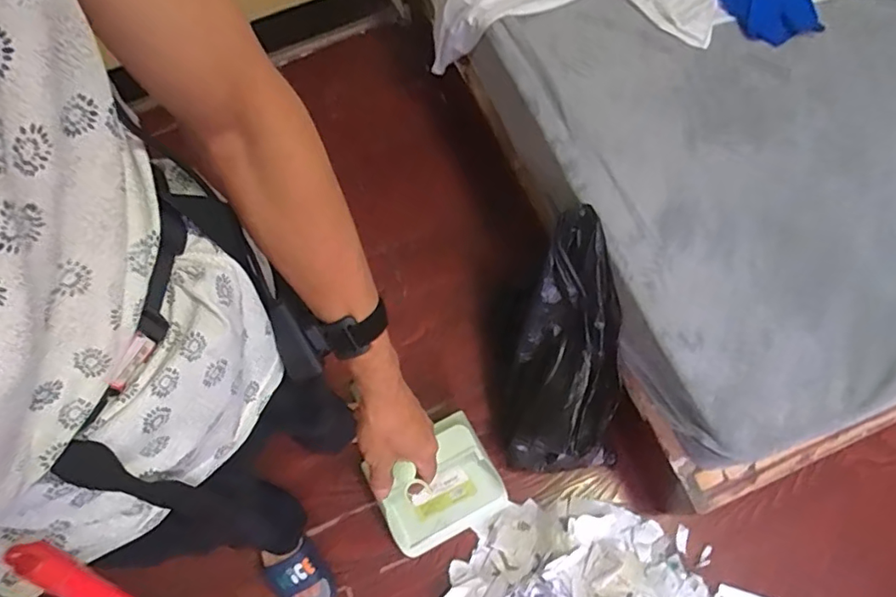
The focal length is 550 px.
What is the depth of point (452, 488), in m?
1.222
